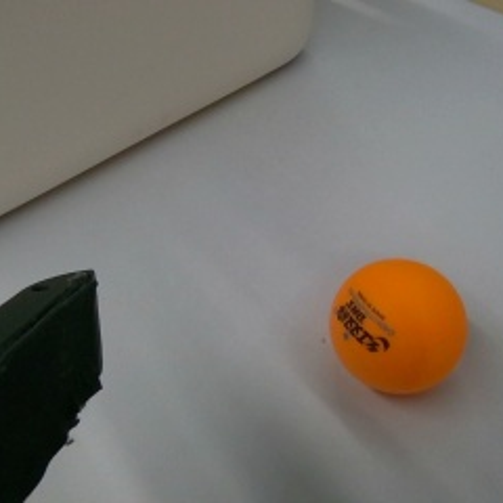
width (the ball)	3.8 cm
